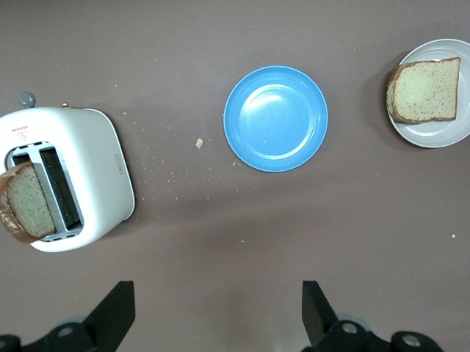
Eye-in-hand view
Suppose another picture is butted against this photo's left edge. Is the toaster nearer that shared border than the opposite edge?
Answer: yes
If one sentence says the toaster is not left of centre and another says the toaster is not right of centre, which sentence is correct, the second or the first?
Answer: the second
